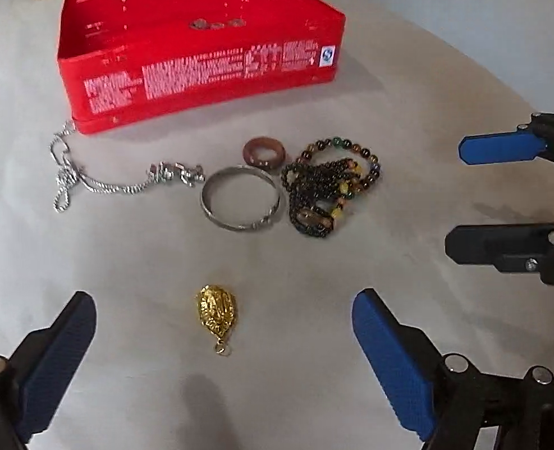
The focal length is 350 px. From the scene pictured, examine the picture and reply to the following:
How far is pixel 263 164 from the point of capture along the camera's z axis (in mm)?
224

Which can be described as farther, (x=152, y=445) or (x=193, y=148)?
(x=193, y=148)

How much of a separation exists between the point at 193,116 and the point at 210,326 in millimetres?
168

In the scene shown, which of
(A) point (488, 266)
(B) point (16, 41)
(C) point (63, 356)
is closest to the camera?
(C) point (63, 356)

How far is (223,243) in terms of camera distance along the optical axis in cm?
18.9

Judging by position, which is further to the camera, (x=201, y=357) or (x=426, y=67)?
(x=426, y=67)

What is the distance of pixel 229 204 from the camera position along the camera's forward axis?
0.676 feet

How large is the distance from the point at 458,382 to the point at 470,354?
4.86 inches

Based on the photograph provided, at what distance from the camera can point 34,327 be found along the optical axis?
0.140 meters

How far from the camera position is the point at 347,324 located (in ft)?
0.555

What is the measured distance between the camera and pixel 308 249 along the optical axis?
0.193m

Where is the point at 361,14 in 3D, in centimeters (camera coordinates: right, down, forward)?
(14.9, -33.0, 46.6)

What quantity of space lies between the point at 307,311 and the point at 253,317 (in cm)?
2.7

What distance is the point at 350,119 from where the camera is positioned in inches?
10.79

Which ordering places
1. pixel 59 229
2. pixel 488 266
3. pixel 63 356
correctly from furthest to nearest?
pixel 488 266, pixel 59 229, pixel 63 356

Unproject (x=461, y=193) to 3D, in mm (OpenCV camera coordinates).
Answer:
(143, -21, 238)

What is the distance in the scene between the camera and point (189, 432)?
0.127m

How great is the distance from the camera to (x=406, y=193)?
0.230 meters

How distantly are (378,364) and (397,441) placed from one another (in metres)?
0.081

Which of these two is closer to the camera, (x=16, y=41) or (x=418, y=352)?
(x=418, y=352)

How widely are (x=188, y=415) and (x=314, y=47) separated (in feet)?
0.927

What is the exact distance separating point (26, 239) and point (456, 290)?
0.861 ft

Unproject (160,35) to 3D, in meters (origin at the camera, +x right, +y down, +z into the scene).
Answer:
(-0.133, -0.226, 0.347)
